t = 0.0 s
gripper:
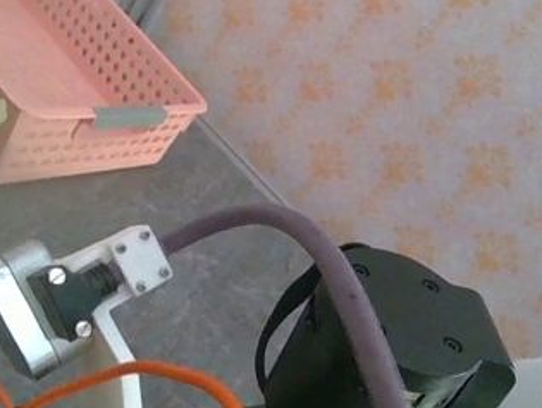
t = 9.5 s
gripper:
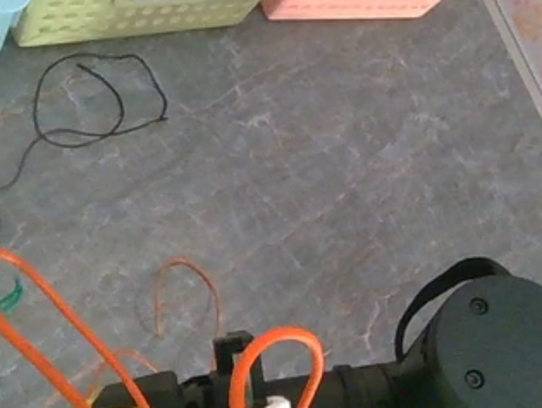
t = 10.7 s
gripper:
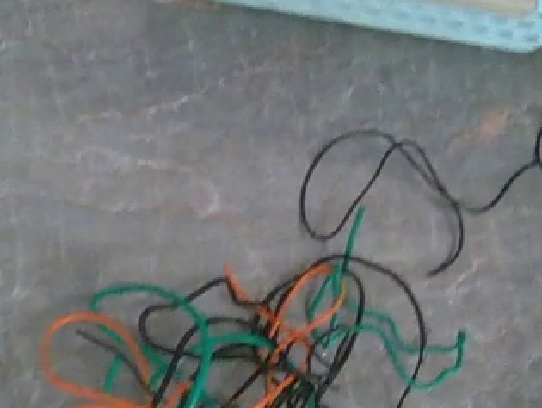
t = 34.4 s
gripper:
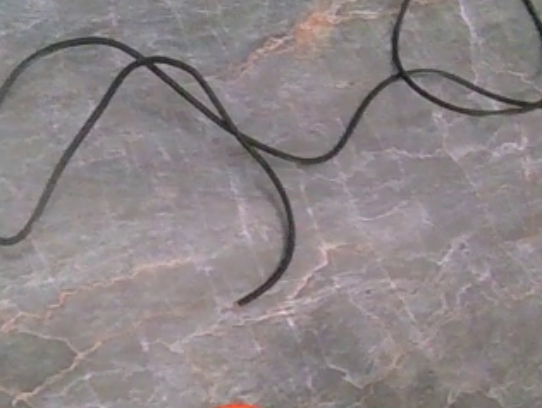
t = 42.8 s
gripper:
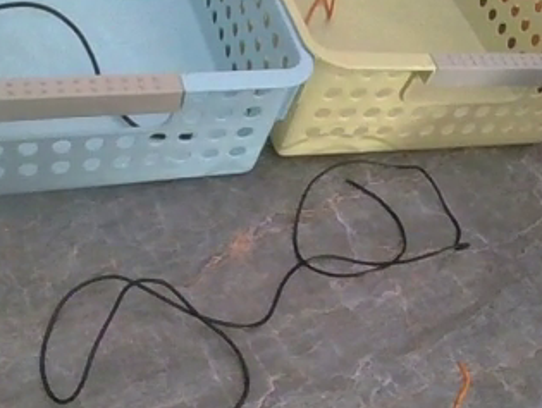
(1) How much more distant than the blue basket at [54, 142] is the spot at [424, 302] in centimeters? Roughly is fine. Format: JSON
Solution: {"answer_cm": 6}
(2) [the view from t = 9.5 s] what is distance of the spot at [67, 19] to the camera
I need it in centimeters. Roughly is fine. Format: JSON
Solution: {"answer_cm": 45}
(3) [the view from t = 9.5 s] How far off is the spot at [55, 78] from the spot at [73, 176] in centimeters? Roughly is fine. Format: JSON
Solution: {"answer_cm": 7}
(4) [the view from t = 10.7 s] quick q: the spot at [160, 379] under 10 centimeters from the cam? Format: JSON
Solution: {"answer": false}
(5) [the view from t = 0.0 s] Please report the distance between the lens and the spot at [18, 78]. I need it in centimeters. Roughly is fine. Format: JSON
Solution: {"answer_cm": 63}
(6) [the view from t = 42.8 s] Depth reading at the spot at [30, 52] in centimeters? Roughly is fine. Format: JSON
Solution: {"answer_cm": 38}
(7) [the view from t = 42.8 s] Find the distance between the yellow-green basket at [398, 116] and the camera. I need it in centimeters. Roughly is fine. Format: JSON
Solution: {"answer_cm": 37}
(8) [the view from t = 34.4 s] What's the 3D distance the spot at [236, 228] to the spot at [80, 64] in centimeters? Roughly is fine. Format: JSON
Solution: {"answer_cm": 6}
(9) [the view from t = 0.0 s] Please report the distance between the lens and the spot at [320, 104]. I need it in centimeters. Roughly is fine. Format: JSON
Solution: {"answer_cm": 81}
